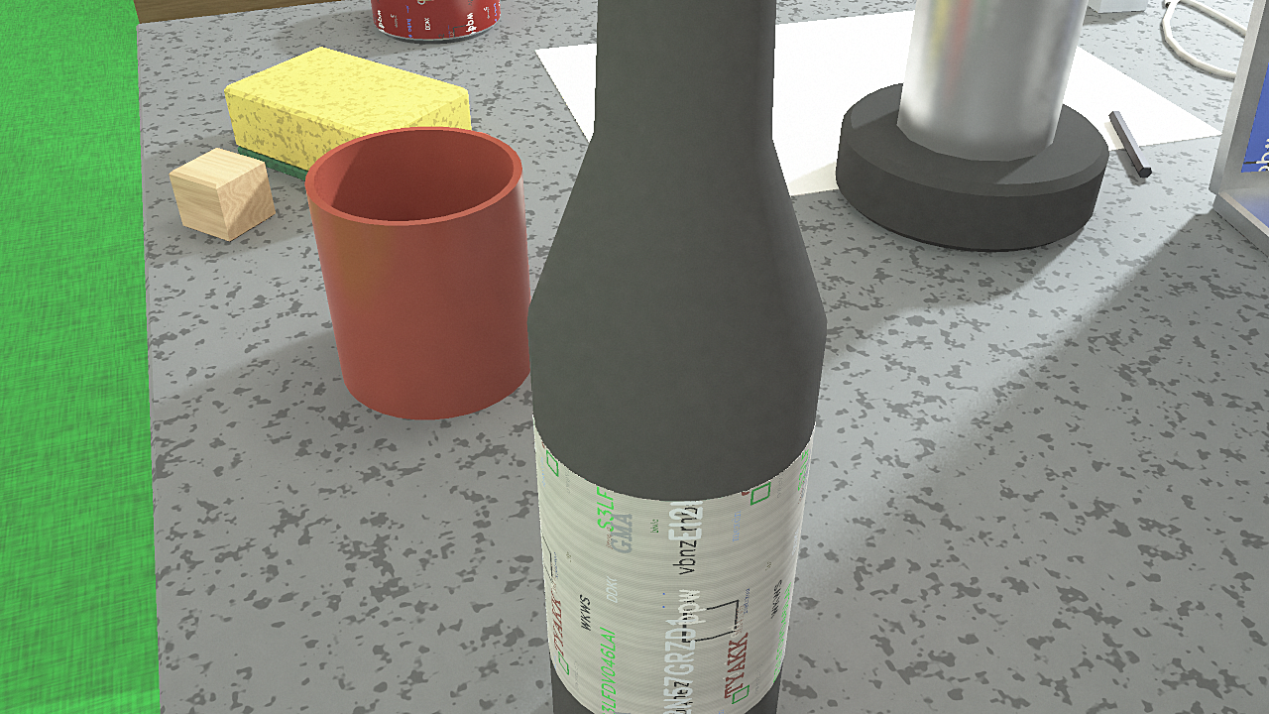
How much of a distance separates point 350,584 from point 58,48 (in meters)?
3.342

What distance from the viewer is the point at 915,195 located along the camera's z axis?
0.495m

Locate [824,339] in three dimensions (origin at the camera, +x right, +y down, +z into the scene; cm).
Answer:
(3.7, -0.3, 21.2)

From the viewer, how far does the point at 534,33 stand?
728mm

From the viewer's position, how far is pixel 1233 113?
51.3cm

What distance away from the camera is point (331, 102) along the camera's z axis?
1.774 feet

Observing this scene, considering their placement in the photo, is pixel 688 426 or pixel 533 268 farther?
pixel 533 268

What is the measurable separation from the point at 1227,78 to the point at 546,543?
2.005 feet

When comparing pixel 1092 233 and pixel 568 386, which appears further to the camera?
pixel 1092 233

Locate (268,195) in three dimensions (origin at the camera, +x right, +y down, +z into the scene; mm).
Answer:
(-175, -77, 520)

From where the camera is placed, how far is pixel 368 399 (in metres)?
0.409

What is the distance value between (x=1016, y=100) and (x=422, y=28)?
387 millimetres

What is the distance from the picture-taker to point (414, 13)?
2.281ft

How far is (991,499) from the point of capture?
37.4 cm

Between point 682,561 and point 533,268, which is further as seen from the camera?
point 533,268

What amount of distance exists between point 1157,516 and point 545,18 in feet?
1.751

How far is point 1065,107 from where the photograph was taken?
54.8cm
